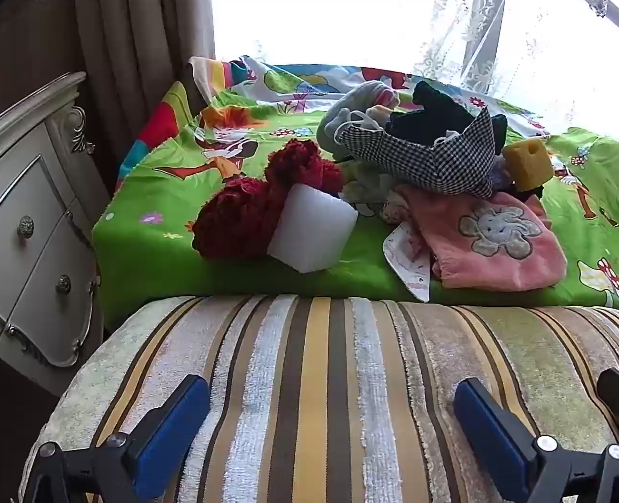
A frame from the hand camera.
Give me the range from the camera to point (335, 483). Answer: 6.9 centimeters, roughly.
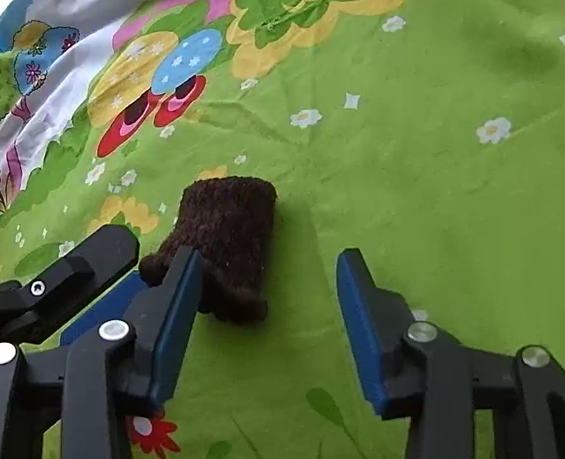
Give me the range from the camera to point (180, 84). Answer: 21.1 centimeters, roughly.
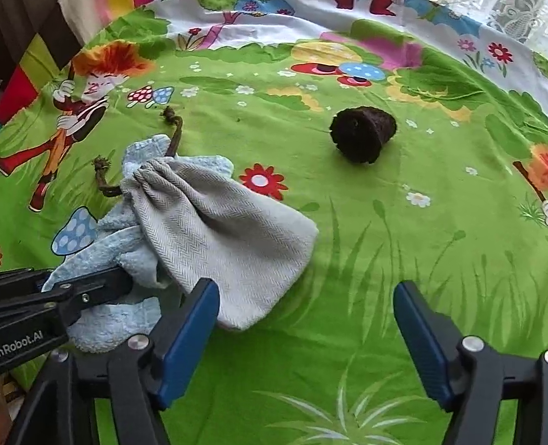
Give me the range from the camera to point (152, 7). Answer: 37.0 centimeters, roughly.
